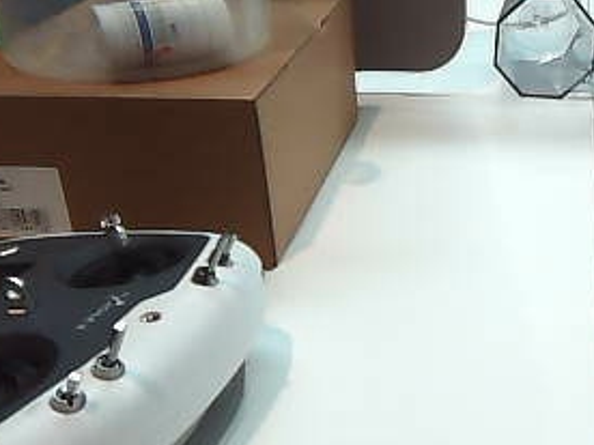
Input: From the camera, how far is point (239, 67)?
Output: 52.9 cm
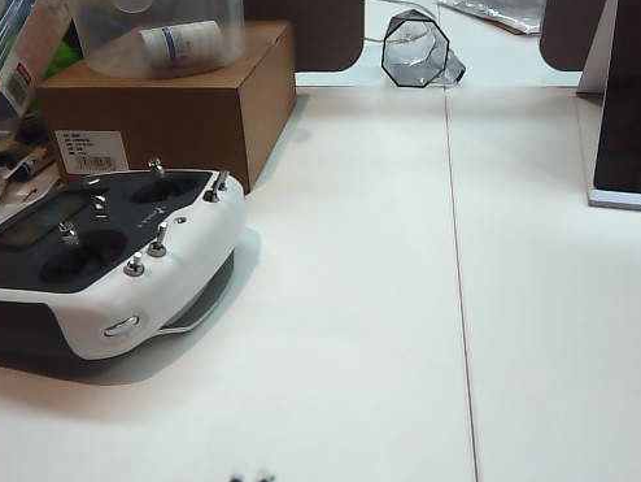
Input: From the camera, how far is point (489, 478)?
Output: 27.1 cm
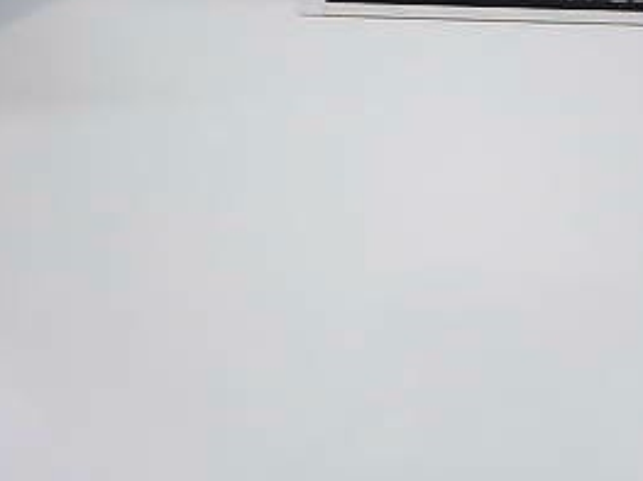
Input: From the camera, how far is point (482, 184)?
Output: 42.0 cm
